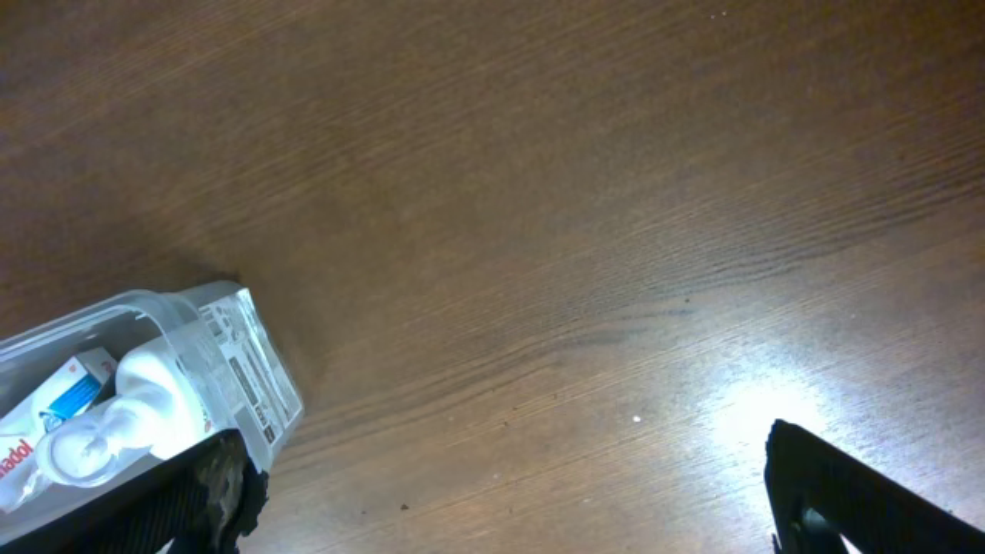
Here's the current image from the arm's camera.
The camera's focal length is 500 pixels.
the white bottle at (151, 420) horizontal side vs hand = Left
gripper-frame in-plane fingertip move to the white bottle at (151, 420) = 16.7 cm left, 9.6 cm down
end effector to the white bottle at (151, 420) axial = 11.9 cm
